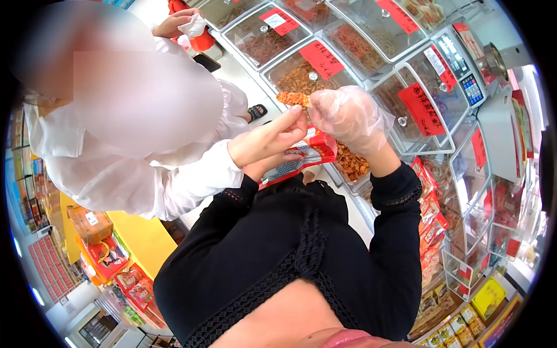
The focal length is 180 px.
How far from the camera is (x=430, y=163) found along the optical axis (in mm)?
576

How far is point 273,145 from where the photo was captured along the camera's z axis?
0.240 m

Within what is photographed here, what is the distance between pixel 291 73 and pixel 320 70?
0.182 metres

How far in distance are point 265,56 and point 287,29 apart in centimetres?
17.8

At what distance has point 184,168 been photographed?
0.904 ft

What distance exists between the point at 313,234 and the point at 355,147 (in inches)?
5.61

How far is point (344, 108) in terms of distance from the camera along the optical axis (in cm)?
20.6

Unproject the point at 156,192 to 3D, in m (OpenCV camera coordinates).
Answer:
(-0.209, 0.037, 0.250)

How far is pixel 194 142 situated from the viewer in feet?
1.240

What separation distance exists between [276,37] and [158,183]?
0.840 meters

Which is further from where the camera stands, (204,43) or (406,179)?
(204,43)

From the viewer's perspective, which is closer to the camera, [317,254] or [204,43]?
[317,254]

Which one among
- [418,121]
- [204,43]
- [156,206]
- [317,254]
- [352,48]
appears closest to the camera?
[317,254]

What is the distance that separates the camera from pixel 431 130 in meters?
0.369

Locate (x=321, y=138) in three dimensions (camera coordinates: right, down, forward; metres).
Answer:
(0.090, -0.071, 0.384)

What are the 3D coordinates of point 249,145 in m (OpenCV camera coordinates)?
(-0.041, -0.033, 0.231)

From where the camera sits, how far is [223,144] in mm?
258

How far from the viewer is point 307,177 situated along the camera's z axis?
1.212 meters

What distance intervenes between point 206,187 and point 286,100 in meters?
0.179

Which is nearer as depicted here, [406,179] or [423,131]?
[406,179]

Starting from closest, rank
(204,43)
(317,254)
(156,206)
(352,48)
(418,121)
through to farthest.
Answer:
(317,254), (156,206), (418,121), (352,48), (204,43)

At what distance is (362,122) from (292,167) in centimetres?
27.9

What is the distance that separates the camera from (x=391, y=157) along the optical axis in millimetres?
253
